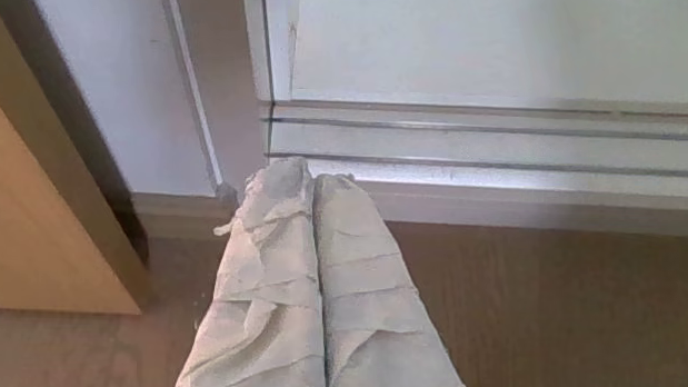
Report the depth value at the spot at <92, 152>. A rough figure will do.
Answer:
0.62 m
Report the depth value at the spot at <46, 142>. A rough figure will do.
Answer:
0.43 m
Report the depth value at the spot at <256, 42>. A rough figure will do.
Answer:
0.56 m
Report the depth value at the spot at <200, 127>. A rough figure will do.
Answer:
0.60 m
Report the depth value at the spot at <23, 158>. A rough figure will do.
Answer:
0.41 m
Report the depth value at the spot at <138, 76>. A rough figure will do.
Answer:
0.53 m
